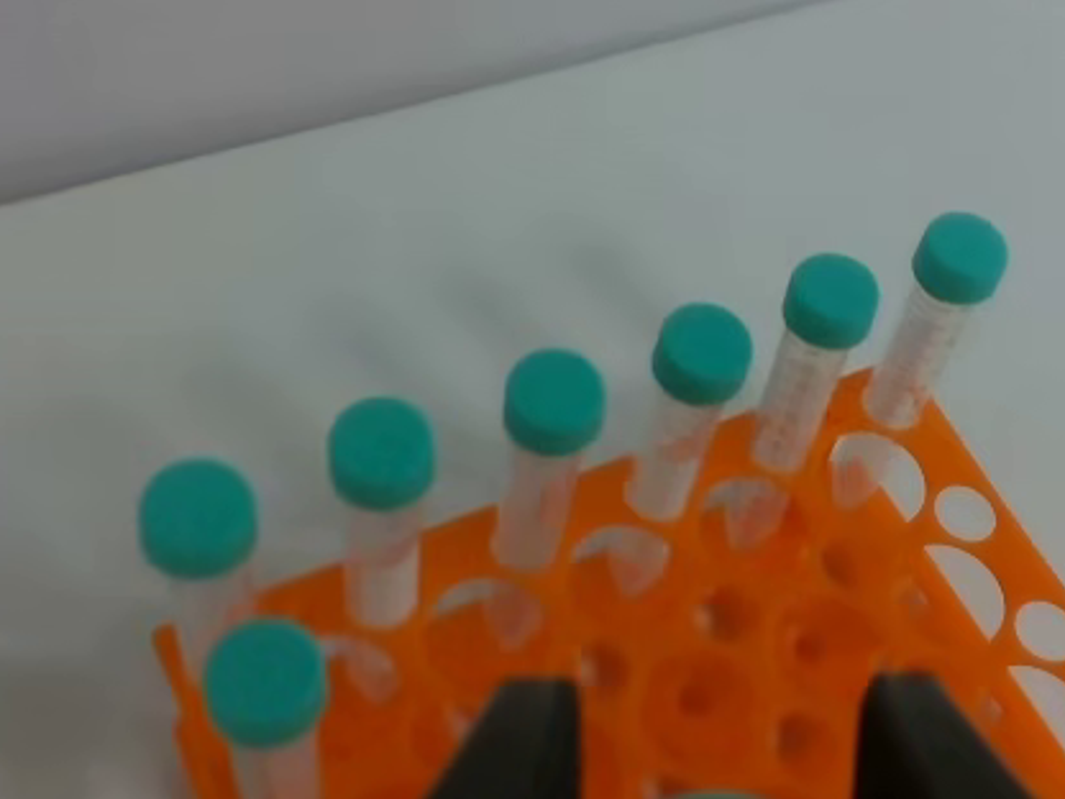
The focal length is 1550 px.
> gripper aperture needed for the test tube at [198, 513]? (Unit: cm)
1.7 centimetres or so.
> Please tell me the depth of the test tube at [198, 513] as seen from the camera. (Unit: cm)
Its depth is about 29.3 centimetres.
